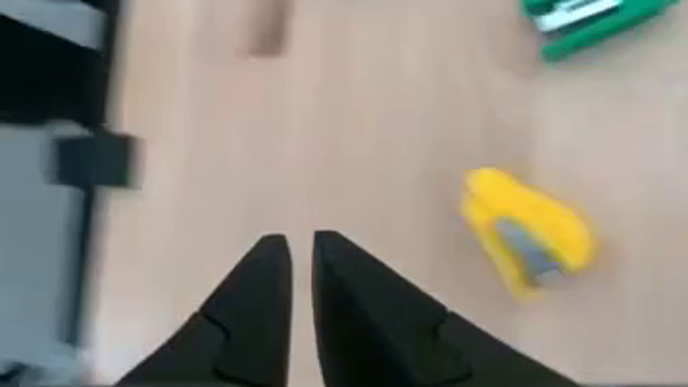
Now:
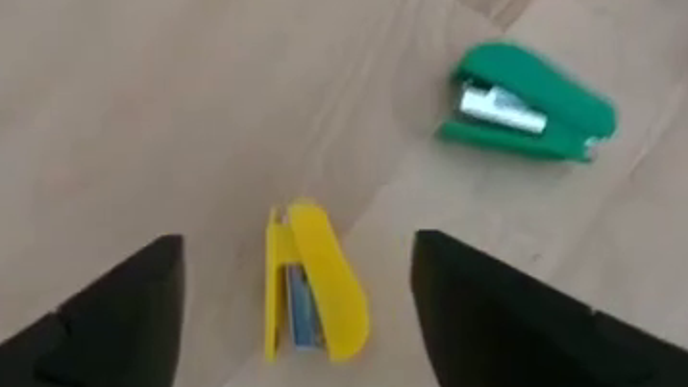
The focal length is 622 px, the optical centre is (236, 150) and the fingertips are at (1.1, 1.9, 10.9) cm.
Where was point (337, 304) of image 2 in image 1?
[552, 229]
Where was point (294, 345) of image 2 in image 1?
[537, 276]
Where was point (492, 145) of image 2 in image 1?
[594, 38]
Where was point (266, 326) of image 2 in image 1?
[507, 275]
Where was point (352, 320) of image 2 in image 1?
[572, 234]
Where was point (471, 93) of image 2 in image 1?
[546, 17]
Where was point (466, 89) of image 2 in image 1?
[539, 17]
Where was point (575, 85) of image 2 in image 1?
out of view
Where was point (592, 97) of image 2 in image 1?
out of view
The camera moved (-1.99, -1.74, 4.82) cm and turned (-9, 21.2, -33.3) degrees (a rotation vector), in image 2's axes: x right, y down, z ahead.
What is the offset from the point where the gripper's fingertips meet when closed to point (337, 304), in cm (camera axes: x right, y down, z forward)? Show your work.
Same point in image 1: (552, 229)
Lens distortion: small
With the camera's turn undone = (552, 229) rotated by (9, -21.2, 33.3) degrees = (250, 214)
Disparity in y = 214 - 304 = -90 px
Pixels from centre = 214 - 150 = 64 px
Depth = (focal length × move down - pixels from centre × move ahead) / disparity = (622 × (-1.74) - 64 × 4.82) / (-90) = (-1082.28 - 308.48) / (-90) = -1390.76 / (-90) = 15.5 cm
Right of the camera = (x - centre x) × depth / focal length = (337 - 236) × 15.5 / 622 = 2.5 cm
Down from the camera = (y - centre y) × depth / focal length = (304 - 150) × 15.5 / 622 = 3.8 cm
From the fingertips = (right, down, depth) - fingertips = (2.5, 3.8, 15.5) - (1.1, 1.9, 10.9) = (1.4, 1.9, 4.6) cm
Is that point where the fingertips would close? no
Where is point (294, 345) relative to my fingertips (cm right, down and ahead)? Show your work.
Same point in image 1: (537, 276)
Lens distortion: small
With the camera's turn undone = (537, 276) rotated by (9, -21.2, 33.3) degrees = (216, 242)
Disparity in y = 242 - 345 = -103 px
Pixels from centre = 242 - 150 = 92 px
Depth = (focal length × move down - pixels from centre × move ahead) / disparity = (622 × (-1.74) - 92 × 4.82) / (-103) = (-1082.28 - 443.44) / (-103) = -1525.72 / (-103) = 14.8 cm
Right of the camera = (x - centre x) × depth / focal length = (294 - 236) × 14.8 / 622 = 1.4 cm
Down from the camera = (y - centre y) × depth / focal length = (345 - 150) × 14.8 / 622 = 4.6 cm
From the fingertips = (right, down, depth) - fingertips = (1.4, 4.6, 14.8) - (1.1, 1.9, 10.9) = (0.3, 2.7, 3.9) cm
Is that point where the fingertips would close? no
